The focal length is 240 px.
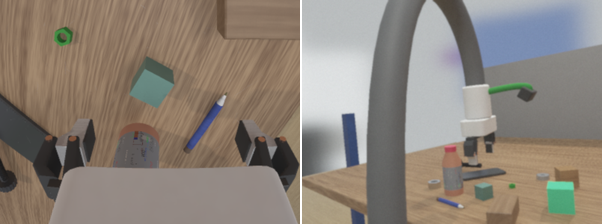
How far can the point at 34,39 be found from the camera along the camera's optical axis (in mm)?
221

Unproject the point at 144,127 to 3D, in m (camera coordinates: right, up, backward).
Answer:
(-0.006, -0.017, -0.273)

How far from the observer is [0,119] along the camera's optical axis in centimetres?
27.3

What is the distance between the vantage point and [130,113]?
0.27 m

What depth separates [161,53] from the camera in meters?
0.23

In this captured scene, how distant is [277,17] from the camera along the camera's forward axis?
0.556 ft

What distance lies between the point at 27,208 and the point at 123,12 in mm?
416

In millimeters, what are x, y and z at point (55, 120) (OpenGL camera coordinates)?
(-116, -10, -281)

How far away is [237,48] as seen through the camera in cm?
22.0

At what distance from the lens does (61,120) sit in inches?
11.01

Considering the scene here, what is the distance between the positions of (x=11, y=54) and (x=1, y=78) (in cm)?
3.8

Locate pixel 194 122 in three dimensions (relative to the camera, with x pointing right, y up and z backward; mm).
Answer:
(50, -11, -274)

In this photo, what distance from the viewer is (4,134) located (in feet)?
0.95

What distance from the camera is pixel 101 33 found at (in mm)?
218
